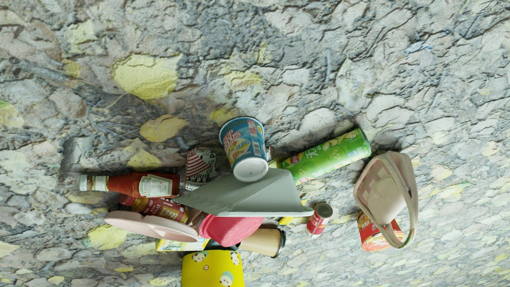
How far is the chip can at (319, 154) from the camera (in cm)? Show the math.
Edges: (278, 167), (363, 131)
Real size across the line of sight ≈ 21.5 cm
Size in the image = √((363 - 278)² + (167 - 131)²) = 92 px
Focal length ≈ 440 px
Depth = focal length × real size / size in the image = 440 × 21.5 / 92 = 102.8 cm
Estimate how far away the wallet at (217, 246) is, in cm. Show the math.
Edges: (204, 247), (238, 249)
Real size across the line of sight ≈ 10.6 cm
Size in the image = √((238 - 204)² + (249 - 247)²) = 34 px
Depth = focal length × real size / size in the image = 440 × 10.6 / 34 = 137.2 cm
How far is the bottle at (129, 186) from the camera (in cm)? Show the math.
Edges: (78, 182), (179, 186)
Real size across the line of sight ≈ 22.0 cm
Size in the image = √((179 - 78)² + (186 - 182)²) = 101 px
Depth = focal length × real size / size in the image = 440 × 22.0 / 101 = 95.8 cm
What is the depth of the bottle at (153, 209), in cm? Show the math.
Edges: (119, 199), (189, 214)
Real size across the line of sight ≈ 17.2 cm
Size in the image = √((189 - 119)² + (214 - 199)²) = 72 px
Depth = focal length × real size / size in the image = 440 × 17.2 / 72 = 105.1 cm
